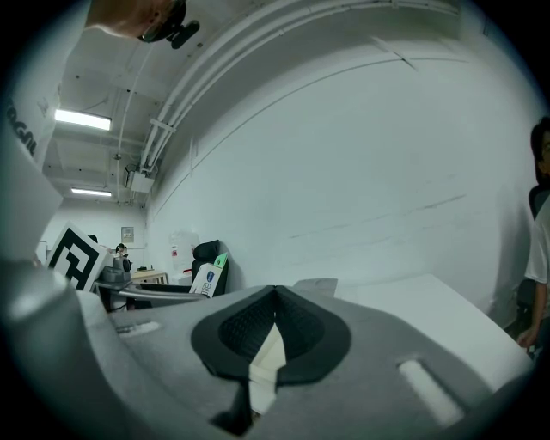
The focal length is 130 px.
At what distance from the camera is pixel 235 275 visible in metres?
0.98

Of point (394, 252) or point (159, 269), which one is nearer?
point (394, 252)

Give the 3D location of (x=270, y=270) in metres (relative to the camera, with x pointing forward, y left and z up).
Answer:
(0.813, 0.041, -0.325)

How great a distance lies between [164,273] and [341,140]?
3259mm

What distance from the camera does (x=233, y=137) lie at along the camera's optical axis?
1.09 meters

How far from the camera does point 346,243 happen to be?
595 millimetres

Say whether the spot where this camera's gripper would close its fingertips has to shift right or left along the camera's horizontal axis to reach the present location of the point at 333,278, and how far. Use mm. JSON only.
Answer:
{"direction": "right", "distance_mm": 262}

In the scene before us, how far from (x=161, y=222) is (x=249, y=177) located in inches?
100.55

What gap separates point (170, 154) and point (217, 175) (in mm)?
2388

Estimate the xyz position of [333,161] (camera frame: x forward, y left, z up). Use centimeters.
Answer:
(64.4, -30.9, 32.0)

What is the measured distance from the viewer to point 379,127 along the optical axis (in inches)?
19.93

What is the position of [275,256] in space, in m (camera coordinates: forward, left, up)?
(0.800, 0.007, -0.228)

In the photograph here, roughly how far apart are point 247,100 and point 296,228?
1404 mm

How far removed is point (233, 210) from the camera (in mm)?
1012

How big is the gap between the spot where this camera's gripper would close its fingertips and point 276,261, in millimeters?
718

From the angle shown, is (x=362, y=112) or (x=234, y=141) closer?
(x=362, y=112)

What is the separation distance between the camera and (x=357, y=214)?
57.6cm

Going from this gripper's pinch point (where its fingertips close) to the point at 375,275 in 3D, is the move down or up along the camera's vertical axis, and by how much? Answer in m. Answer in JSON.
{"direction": "down", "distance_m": 0.212}

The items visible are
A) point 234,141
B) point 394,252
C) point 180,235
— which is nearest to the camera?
point 394,252

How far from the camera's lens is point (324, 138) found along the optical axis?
2.192 ft

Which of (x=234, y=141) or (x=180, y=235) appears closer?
(x=234, y=141)

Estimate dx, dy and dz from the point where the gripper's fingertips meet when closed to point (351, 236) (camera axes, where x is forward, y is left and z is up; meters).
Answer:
(0.477, -0.377, -0.028)

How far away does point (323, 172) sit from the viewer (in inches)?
26.39

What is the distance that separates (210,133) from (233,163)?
31.36 inches

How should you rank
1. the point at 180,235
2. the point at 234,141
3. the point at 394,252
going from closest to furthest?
the point at 394,252 < the point at 234,141 < the point at 180,235

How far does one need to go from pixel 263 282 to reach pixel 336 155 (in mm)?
913

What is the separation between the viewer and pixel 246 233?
3.049ft
